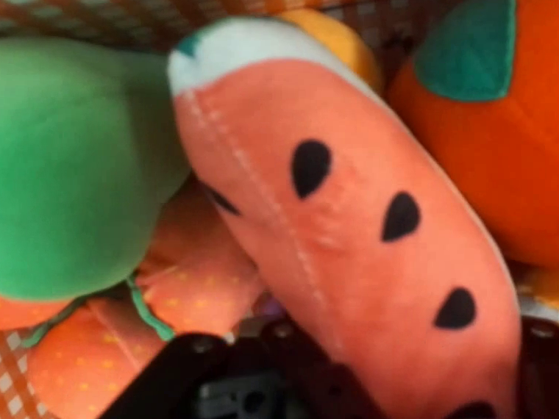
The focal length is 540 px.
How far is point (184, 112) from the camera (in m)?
0.110
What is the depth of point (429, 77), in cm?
12.0
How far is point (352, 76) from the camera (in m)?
0.118
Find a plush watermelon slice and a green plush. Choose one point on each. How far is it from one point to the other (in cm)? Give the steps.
Plush watermelon slice: pixel (334, 210), depth ≈ 10.5 cm
Green plush: pixel (39, 166), depth ≈ 10.3 cm
Gap across the image ≈ 5.7 cm
Depth gap = 10.5 − 10.3 = 0.2 cm
Distance = √(gap across the image² + depth gap²) = √(5.7² + 0.2²) = 5.7 cm
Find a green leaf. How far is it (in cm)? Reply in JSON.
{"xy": [476, 51], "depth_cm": 11.1}
